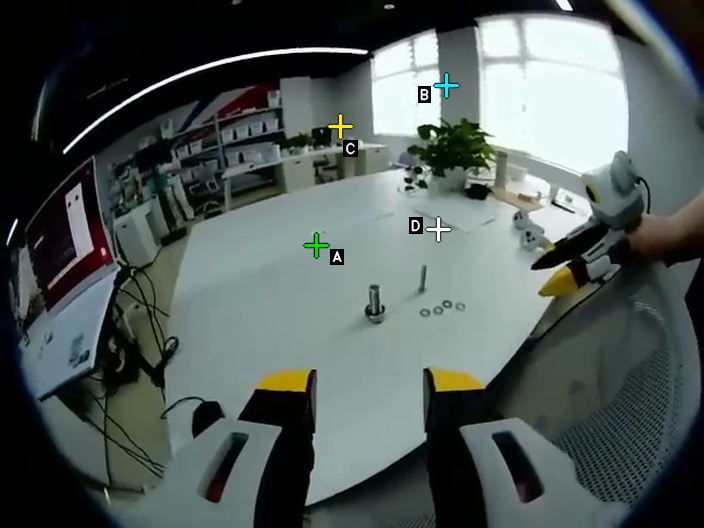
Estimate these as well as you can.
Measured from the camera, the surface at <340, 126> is 4779 millimeters away.
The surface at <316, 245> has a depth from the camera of 631 millimeters.
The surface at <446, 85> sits 2127 millimeters from the camera.
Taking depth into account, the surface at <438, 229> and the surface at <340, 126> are 5296 millimeters apart.
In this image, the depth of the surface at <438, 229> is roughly 679 millimeters.
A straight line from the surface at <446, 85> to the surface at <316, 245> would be 2914 millimeters long.
